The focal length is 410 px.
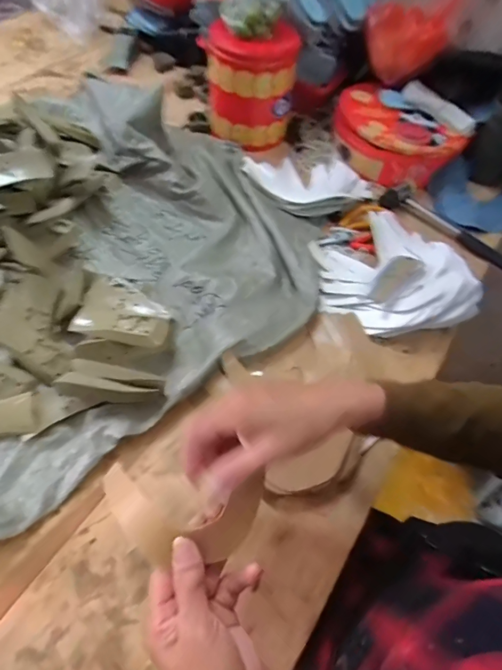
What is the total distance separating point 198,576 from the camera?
0.283 m

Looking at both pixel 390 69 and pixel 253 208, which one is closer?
pixel 253 208

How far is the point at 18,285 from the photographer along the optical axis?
0.508m

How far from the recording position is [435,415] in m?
0.325

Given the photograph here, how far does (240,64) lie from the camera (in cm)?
66.6

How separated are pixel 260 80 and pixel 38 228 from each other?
0.425 metres

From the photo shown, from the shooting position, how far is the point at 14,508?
40.3 cm

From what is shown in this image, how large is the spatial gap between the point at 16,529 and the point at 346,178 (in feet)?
2.165

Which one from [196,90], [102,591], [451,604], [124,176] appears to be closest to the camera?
[451,604]

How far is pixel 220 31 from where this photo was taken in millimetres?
660

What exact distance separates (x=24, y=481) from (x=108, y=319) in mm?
192

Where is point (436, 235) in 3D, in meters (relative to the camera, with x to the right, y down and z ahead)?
(0.316, -0.169, 0.690)

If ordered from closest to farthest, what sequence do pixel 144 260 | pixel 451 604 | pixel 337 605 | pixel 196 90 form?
pixel 451 604
pixel 337 605
pixel 144 260
pixel 196 90

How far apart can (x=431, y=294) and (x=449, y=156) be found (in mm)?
323

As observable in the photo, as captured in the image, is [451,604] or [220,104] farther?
[220,104]

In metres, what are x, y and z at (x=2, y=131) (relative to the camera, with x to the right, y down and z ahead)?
(-0.389, -0.318, 0.635)

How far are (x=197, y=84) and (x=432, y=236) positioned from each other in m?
0.588

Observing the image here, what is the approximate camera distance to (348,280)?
592 millimetres

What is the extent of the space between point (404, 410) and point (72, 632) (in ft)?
1.132

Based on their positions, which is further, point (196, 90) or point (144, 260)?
point (196, 90)

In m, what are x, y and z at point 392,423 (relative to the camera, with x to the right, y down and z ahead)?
(0.116, 0.072, 0.331)

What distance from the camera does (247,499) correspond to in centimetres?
32.2

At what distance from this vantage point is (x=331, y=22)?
71.9 centimetres
